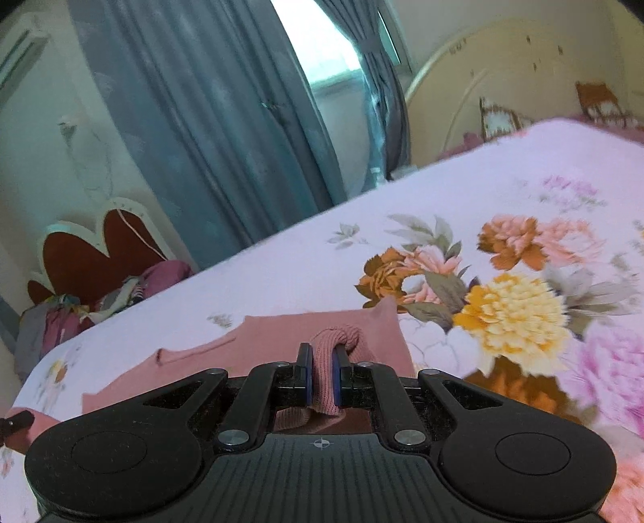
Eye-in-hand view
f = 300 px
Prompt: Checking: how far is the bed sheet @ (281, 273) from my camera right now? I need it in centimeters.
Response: Roughly 44.3 centimetres

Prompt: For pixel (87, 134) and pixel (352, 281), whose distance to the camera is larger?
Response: Pixel (87, 134)

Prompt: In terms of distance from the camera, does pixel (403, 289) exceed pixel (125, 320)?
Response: No

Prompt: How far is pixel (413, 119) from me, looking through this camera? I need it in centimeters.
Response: Roughly 114.0 centimetres

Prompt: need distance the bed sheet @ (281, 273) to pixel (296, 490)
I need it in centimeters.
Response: Roughly 40.6 centimetres

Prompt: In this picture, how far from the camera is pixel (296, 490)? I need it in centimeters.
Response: Roughly 4.3 centimetres

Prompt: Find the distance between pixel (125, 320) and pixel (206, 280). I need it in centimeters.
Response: Roughly 24.1 centimetres

